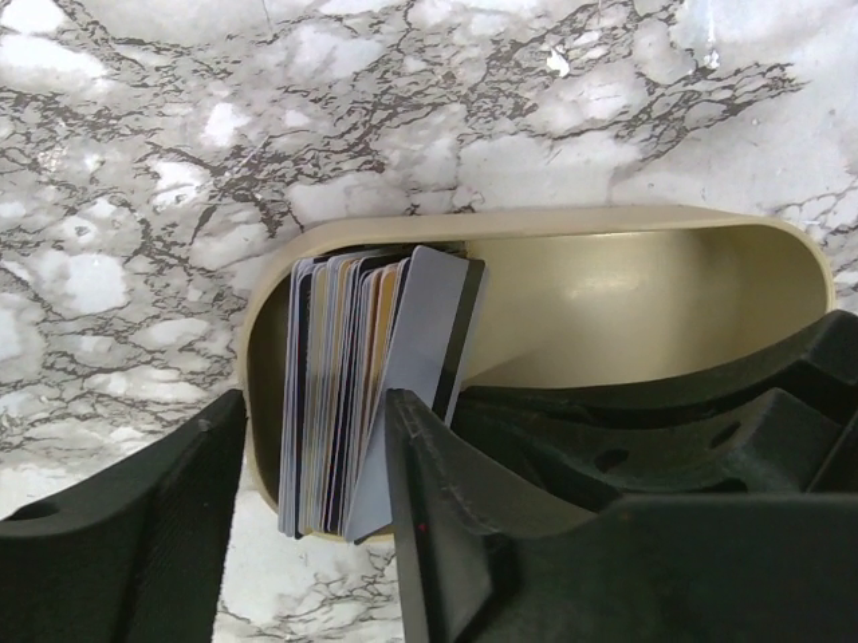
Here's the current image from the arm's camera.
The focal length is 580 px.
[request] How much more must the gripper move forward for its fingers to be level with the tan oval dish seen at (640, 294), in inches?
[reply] Looks like 2.8 inches.
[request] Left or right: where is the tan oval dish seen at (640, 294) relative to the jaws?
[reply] The tan oval dish seen at (640, 294)? right.
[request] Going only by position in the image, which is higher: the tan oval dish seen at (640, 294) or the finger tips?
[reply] The tan oval dish seen at (640, 294) is higher in the image.
